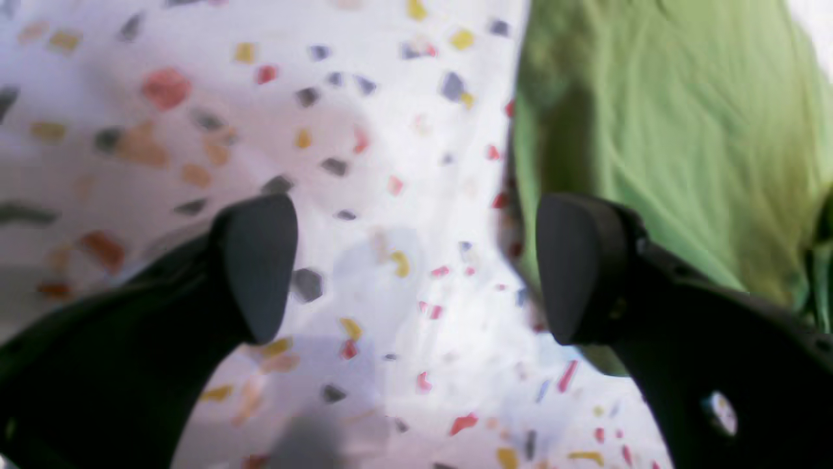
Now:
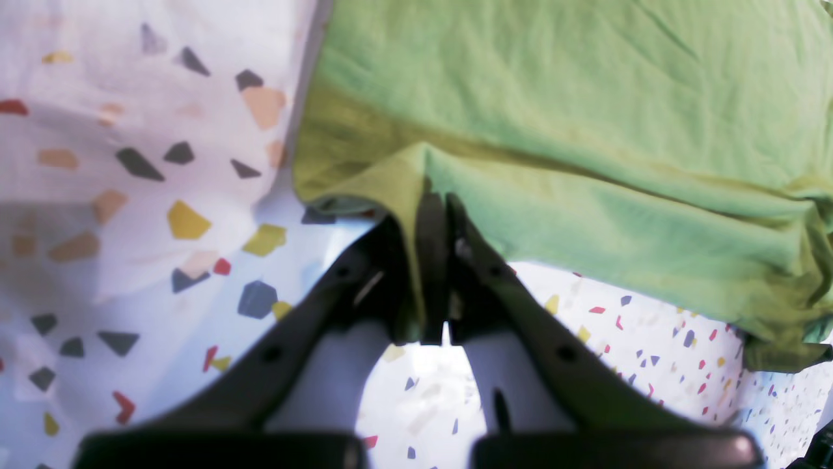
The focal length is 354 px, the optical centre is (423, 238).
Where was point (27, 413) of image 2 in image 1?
[299, 120]
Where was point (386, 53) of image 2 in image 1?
out of view
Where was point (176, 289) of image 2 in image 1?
[407, 57]
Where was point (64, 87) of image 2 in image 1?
out of view
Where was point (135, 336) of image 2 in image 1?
[377, 84]
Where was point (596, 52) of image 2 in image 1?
out of view
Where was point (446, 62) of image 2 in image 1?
out of view
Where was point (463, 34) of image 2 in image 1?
out of view
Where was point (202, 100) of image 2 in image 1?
out of view
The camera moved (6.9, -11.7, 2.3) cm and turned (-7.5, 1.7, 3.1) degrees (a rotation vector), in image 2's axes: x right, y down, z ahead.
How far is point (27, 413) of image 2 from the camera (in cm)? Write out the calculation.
Match in image 1: (299, 120)
Lens distortion: too large to triangulate
Depth by eye ≈ 10.8 cm
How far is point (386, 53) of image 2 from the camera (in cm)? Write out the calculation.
Match in image 1: out of view, so can't triangulate
Depth by eye ≈ 12.7 cm
